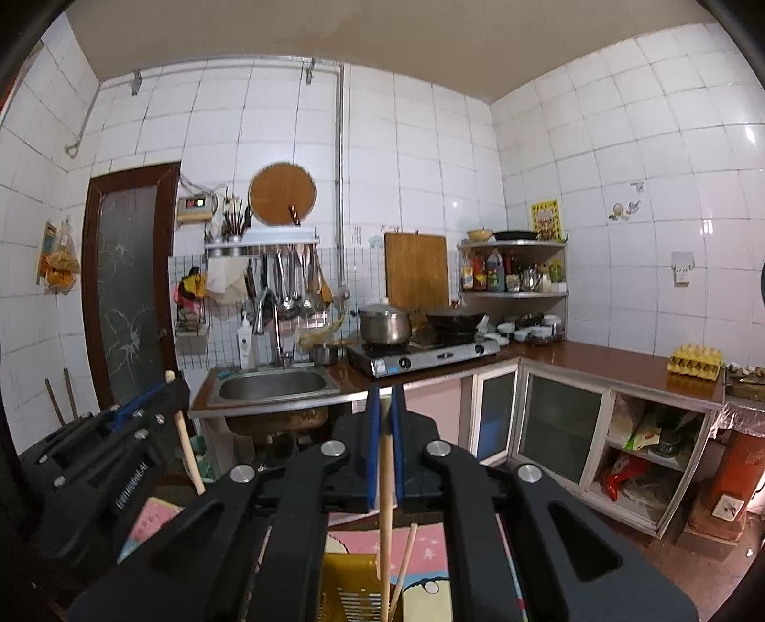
The estimated depth of the pot at x=383, y=325 from the camera is 1.29 metres.
The estimated depth of the gas stove at x=426, y=350 from the camera is 1.30 metres.
The real-world width of the pot at x=383, y=325 is close to 0.23 metres.
